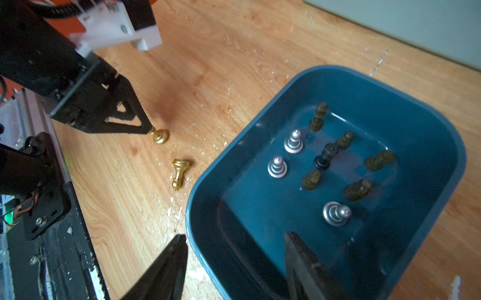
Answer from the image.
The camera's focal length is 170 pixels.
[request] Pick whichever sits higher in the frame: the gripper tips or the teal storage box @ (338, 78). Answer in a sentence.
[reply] The teal storage box @ (338, 78) is higher in the frame.
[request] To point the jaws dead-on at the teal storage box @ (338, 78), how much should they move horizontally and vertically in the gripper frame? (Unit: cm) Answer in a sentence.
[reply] In its own frame, the gripper should go toward the teal storage box by 12.3 cm right and 6.6 cm up.
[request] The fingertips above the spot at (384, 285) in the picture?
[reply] Yes.
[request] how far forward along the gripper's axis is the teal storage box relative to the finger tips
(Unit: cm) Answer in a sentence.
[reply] The axial distance from the jaws to the teal storage box is 15.4 cm.
